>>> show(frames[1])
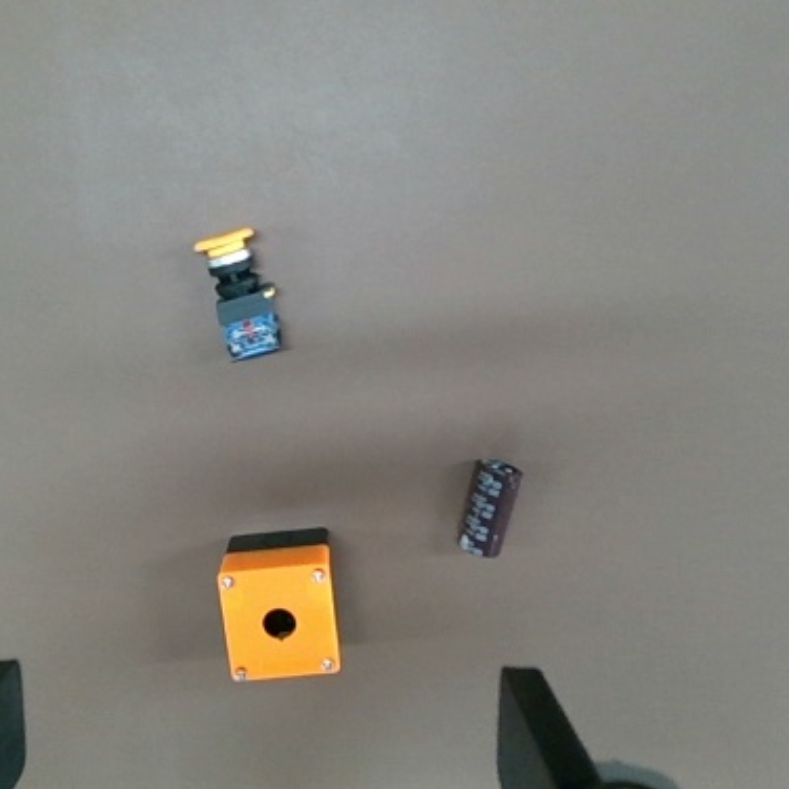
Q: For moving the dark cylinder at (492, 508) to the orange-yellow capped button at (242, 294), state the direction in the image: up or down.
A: up
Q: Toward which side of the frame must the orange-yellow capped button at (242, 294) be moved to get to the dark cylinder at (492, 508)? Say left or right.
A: right
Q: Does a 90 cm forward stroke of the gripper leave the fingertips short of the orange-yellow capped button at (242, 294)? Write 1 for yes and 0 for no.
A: 0
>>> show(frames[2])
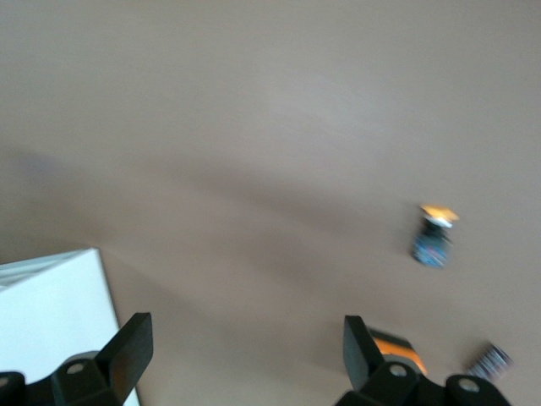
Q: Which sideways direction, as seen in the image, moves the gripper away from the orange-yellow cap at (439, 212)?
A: left
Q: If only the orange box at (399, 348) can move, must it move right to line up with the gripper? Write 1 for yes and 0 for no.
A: 0
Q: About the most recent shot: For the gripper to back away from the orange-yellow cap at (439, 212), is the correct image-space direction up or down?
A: down
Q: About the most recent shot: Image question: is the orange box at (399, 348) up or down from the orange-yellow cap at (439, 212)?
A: down
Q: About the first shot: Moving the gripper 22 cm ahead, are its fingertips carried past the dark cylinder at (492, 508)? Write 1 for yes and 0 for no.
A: 0
